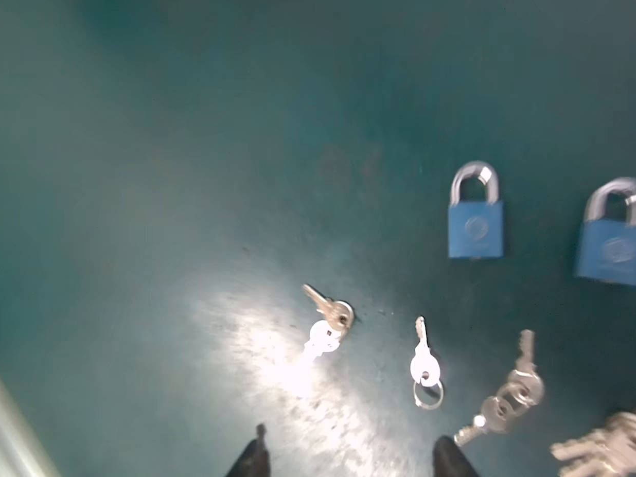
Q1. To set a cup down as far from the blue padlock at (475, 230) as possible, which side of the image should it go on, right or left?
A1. Left.

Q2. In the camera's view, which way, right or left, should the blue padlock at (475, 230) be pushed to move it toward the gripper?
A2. Left.

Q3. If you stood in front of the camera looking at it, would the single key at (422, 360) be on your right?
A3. No.

